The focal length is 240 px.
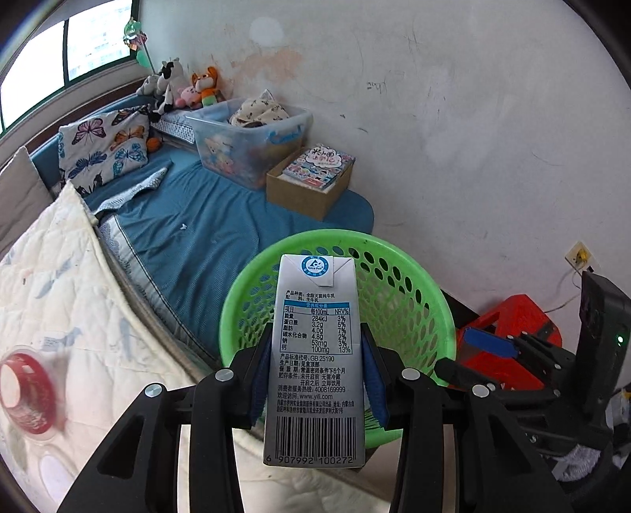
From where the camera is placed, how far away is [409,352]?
1.070 feet

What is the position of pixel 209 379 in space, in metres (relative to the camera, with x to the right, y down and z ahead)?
(-0.036, 0.038, 0.071)

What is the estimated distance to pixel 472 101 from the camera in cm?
45.1

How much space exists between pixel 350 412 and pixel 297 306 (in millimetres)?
55

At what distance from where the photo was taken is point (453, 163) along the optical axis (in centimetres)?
61.7

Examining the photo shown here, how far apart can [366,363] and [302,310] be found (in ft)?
0.127

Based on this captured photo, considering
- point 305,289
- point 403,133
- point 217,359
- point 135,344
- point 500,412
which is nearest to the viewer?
point 500,412

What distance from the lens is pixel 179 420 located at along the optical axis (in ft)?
0.201

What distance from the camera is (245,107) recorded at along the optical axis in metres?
0.713

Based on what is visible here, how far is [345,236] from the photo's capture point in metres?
0.334

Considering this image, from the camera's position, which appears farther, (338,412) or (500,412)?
(338,412)

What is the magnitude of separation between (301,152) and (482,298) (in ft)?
3.048

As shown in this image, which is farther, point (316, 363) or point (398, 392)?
point (316, 363)

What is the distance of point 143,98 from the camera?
3.018ft

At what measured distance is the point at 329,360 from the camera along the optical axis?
10.1cm

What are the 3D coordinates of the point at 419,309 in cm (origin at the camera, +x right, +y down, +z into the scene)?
(14.6, 5.6, 31.4)

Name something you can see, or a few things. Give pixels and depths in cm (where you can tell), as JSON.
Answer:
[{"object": "red-and-white round cup", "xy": [26, 394]}, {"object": "blue sheet", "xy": [205, 221], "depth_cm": 70.6}, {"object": "green mesh basket", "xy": [413, 284]}, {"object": "grey-white milk carton", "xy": [316, 355], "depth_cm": 10.1}, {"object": "white quilt", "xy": [79, 295]}]

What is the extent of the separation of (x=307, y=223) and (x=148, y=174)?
2.667ft
